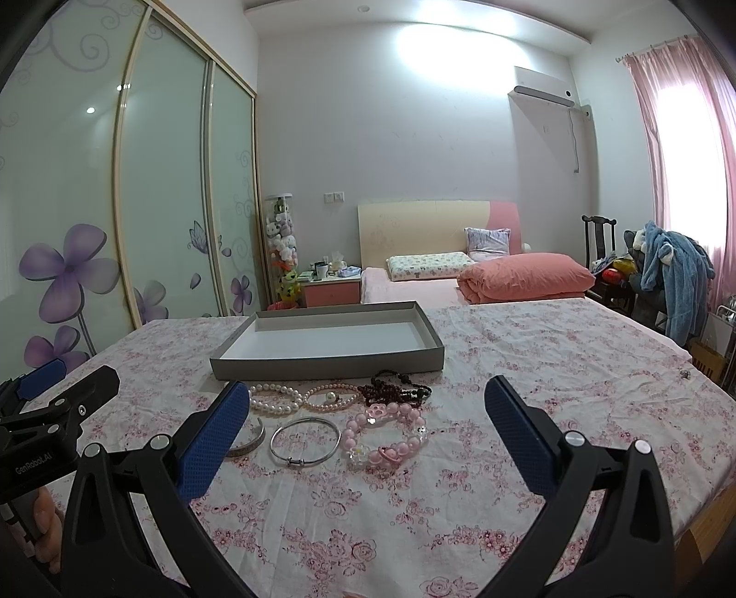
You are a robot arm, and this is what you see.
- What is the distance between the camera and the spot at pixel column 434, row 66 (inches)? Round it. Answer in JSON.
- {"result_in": 78}
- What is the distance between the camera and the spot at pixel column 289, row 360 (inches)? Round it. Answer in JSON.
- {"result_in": 14}
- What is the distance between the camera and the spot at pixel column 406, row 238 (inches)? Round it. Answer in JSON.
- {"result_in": 94}
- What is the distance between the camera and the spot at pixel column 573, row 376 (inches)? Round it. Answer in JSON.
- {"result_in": 12}
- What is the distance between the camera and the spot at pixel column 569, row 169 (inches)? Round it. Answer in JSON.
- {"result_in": 87}
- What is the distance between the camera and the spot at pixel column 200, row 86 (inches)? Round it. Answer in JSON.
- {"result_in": 48}
